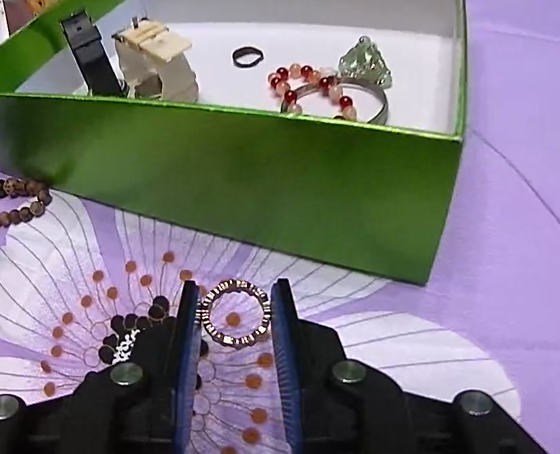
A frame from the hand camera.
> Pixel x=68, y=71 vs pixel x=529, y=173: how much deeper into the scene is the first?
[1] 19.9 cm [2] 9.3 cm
2
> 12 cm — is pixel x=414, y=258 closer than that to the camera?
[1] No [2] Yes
1
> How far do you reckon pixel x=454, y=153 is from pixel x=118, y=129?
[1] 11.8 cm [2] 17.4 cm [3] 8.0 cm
1
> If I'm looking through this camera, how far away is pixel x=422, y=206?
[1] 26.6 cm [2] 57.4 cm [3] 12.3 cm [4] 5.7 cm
3
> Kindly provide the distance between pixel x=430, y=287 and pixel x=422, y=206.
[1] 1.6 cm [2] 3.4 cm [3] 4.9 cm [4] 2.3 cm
3
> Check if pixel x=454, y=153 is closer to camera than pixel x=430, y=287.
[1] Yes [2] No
1
